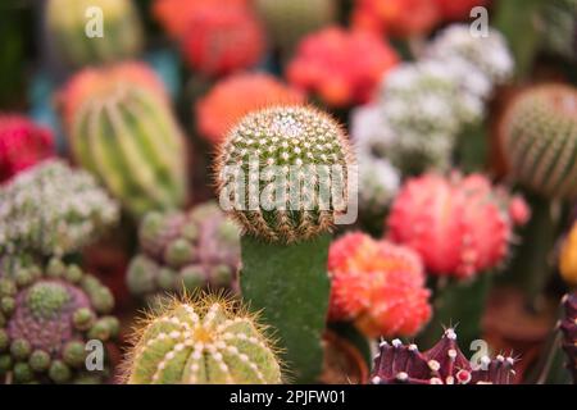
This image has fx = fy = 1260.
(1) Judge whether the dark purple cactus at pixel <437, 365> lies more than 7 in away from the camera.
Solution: Yes.
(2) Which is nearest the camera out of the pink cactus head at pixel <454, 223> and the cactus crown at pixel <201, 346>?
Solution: cactus crown
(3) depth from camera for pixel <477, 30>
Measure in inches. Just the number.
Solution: 21
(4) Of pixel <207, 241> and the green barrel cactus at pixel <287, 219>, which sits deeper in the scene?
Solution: pixel <207, 241>
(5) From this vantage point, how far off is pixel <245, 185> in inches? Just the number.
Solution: 14
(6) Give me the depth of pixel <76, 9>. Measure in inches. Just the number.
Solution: 22
